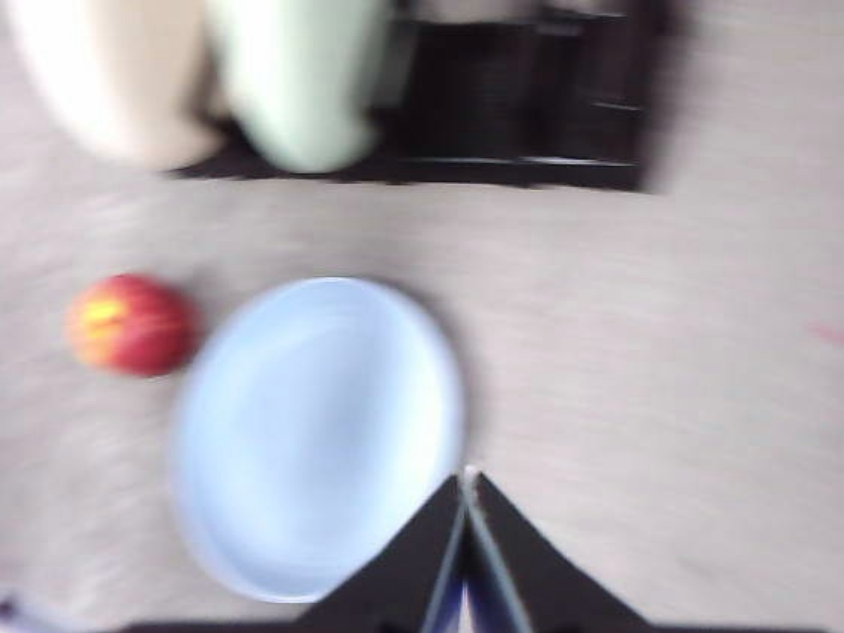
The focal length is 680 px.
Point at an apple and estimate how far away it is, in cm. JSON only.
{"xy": [131, 324], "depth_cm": 44.8}
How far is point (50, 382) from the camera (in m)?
0.56
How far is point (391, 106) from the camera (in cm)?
44.5
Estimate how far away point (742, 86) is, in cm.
39.3
